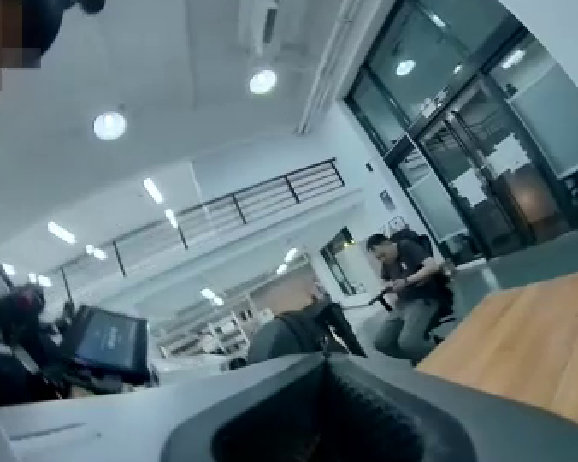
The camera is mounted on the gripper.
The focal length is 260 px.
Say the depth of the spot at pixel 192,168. 5601 mm.
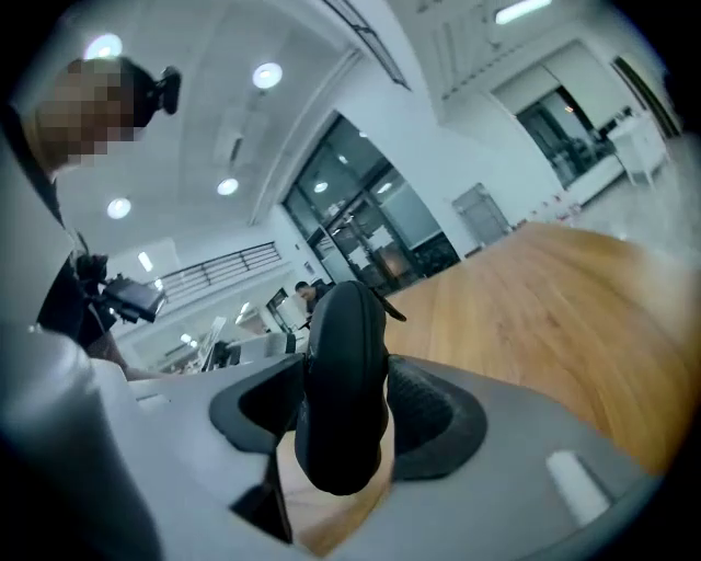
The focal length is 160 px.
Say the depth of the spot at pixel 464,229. 2433 mm.
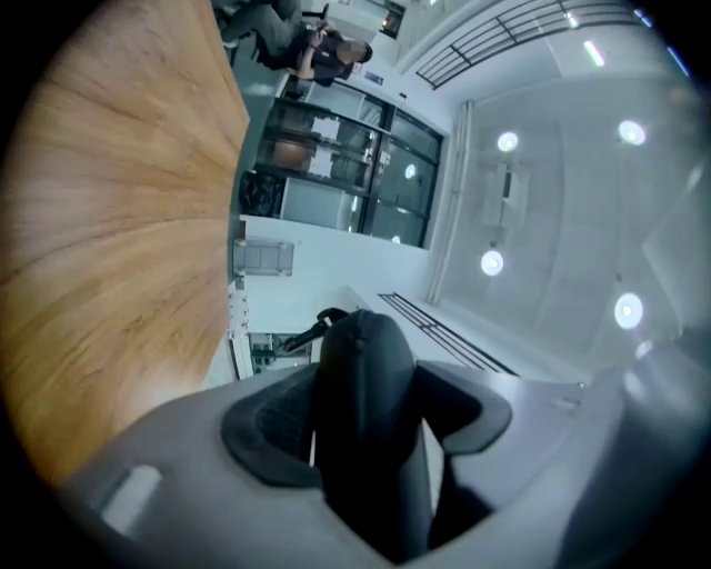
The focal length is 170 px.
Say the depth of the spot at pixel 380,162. 3180 mm.
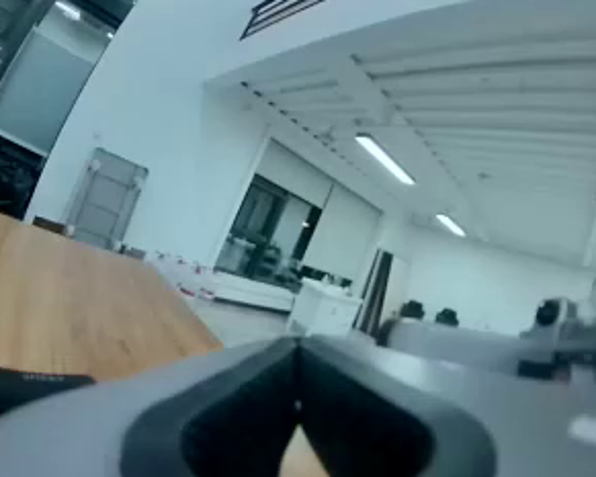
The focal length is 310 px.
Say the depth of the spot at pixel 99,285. 695 mm.
